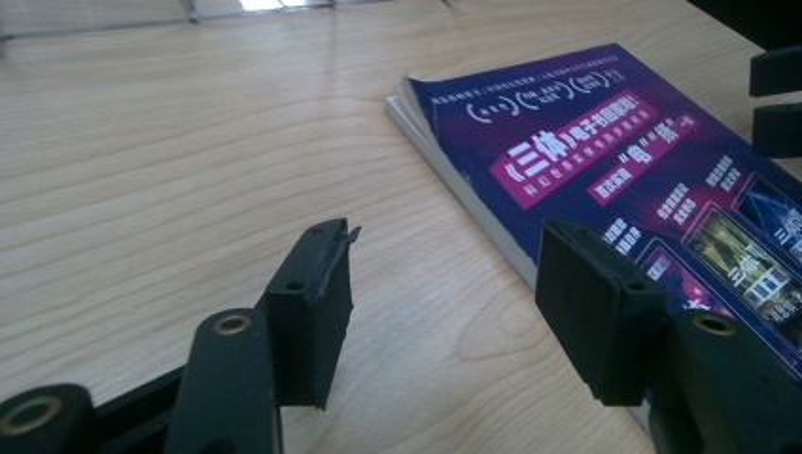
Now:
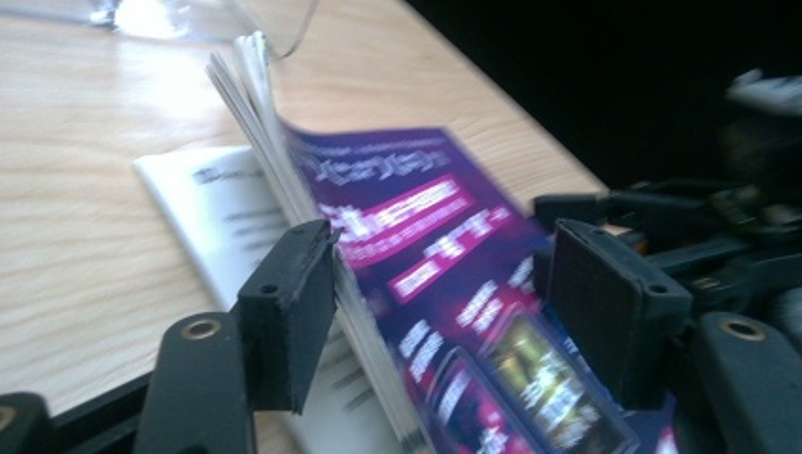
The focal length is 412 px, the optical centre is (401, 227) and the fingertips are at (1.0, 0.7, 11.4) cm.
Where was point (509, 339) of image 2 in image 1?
[707, 232]
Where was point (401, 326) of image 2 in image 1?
[604, 222]
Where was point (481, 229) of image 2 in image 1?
[668, 137]
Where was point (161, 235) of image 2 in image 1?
[409, 155]
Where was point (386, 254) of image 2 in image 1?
[582, 166]
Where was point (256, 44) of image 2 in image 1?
out of view
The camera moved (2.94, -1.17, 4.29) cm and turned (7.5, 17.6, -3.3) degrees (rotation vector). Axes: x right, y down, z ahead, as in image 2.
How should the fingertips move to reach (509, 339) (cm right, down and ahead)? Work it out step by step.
Same point in image 1: (707, 232)
Lens distortion: small
Without the rotation = (707, 232) rotated by (-7.5, -17.6, 3.3) degrees = (543, 294)
Disparity in y = 294 − 339 = -45 px
Pixels from centre = 294 − 227 = 67 px
Depth = (focal length × move down − pixels from centre × move ahead) / disparity = (412 × (-1.17) − 67 × 4.29) / (-45) = (-482.04 − 287.43) / (-45) = -769.47 / (-45) = 17.1 cm
Right of the camera = (x − centre x) × depth / focal length = (509 − 401) × 17.1 / 412 = 4.5 cm
Down from the camera = (y − centre y) × depth / focal length = (339 − 227) × 17.1 / 412 = 4.6 cm
From the fingertips = (right, down, depth) − fingertips = (4.5, 4.6, 17.1) − (1.0, 0.7, 11.4) = (3.5, 3.9, 5.7) cm
Between the fingers? no
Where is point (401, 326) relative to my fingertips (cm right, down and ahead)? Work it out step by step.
Same point in image 1: (604, 222)
Lens distortion: small
Without the rotation = (604, 222) rotated by (-7.5, -17.6, 3.3) degrees = (463, 282)
Disparity in x = 463 − 401 = 62 px
Pixels from centre = 463 − 401 = 62 px
Depth = (focal length × move right − pixels from centre × move ahead) / disparity = (412 × 2.94 − 62 × 4.29) / 62 = (1211.28 − 265.98) / 62 = 945.3 / 62 = 15.2 cm
Right of the camera = (x − centre x) × depth / focal length = (401 − 401) × 15.2 / 412 = 0.0 cm
Down from the camera = (y − centre y) × depth / focal length = (326 − 227) × 15.2 / 412 = 3.7 cm
From the fingertips = (right, down, depth) − fingertips = (0.0, 3.7, 15.2) − (1.0, 0.7, 11.4) = (-1.0, 3.0, 3.8) cm
Between the fingers? no
